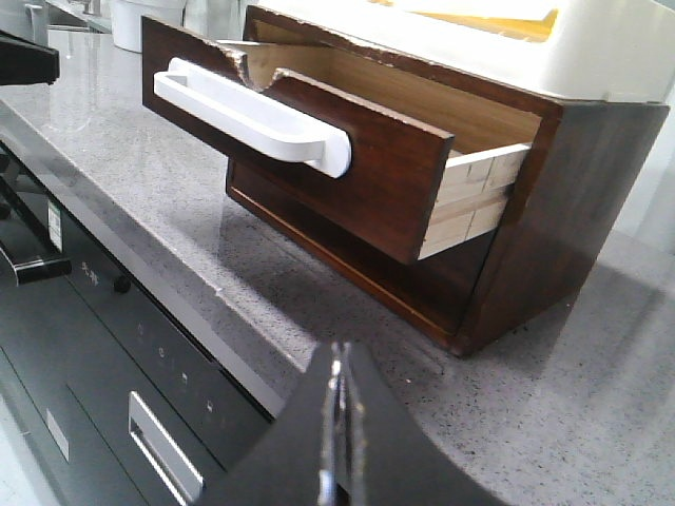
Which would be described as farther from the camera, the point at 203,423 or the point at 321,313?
the point at 203,423

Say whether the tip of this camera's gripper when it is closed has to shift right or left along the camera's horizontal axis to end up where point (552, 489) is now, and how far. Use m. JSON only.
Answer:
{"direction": "right", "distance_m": 0.129}

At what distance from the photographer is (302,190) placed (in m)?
0.359

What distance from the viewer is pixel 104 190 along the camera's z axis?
1.859 ft

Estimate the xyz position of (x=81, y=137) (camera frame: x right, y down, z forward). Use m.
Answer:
(-0.342, -0.137, 0.685)

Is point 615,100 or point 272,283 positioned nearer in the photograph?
point 615,100

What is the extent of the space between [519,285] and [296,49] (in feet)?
1.073

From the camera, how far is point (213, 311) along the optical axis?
446mm

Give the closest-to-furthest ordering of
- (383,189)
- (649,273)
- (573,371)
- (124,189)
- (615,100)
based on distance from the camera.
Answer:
(383,189) → (615,100) → (573,371) → (124,189) → (649,273)

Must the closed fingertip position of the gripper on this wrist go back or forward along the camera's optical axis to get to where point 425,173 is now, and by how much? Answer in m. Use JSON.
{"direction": "forward", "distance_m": 0.165}

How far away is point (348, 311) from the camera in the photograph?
17.69 inches

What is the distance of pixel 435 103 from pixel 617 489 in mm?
355

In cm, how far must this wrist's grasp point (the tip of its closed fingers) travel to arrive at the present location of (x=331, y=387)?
2.6

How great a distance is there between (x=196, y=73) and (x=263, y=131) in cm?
11.5

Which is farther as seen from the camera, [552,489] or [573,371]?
[573,371]

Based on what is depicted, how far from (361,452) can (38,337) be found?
37.82 inches

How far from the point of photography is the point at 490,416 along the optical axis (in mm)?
368

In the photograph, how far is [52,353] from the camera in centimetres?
83.9

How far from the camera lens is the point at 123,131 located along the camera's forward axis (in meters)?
0.743

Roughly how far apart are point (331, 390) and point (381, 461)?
22mm

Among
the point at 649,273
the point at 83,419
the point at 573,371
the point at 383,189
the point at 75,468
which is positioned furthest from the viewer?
the point at 75,468

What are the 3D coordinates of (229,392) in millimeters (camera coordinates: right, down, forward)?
(-98, 131, 450)

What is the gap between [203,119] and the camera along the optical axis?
1.220 feet

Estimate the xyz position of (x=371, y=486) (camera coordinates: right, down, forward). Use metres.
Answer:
(0.004, 0.030, 0.065)

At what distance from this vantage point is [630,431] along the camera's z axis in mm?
384

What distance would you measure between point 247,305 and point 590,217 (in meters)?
0.320

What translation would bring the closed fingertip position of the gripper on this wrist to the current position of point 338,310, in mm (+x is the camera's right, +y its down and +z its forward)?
(-4, 28, 331)
